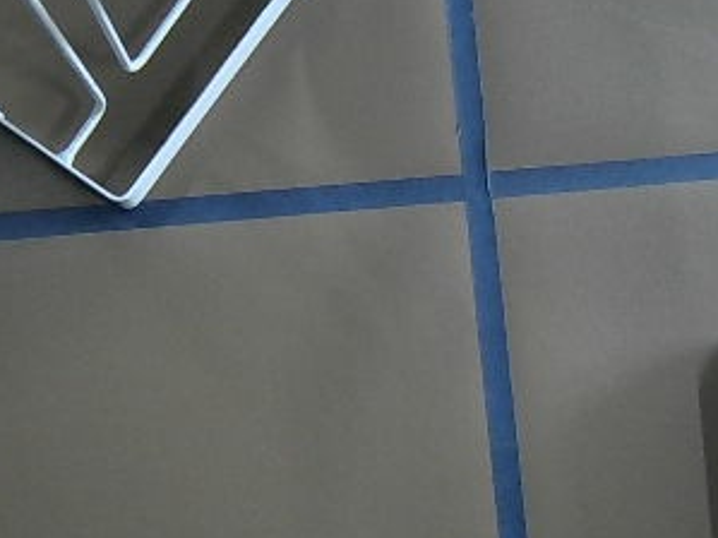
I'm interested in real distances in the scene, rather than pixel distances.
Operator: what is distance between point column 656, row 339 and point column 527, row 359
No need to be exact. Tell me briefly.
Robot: It's about 5 cm.
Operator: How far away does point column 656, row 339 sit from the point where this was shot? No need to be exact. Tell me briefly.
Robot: That's 39 cm.
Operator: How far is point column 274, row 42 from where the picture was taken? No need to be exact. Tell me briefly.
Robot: Approximately 41 cm.
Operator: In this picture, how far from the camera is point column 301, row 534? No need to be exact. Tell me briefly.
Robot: I'd estimate 38 cm.
